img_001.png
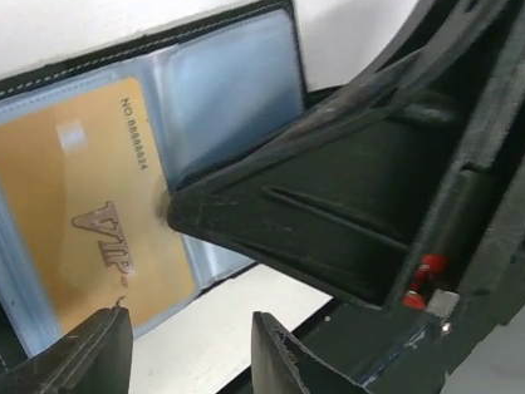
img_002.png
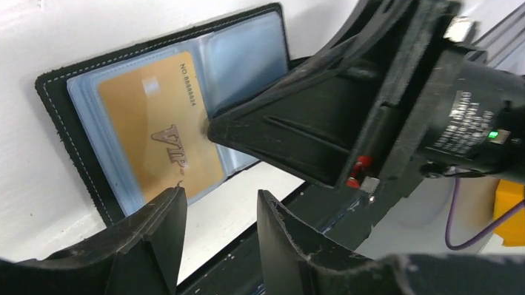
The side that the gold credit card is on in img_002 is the left.
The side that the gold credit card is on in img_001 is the left.
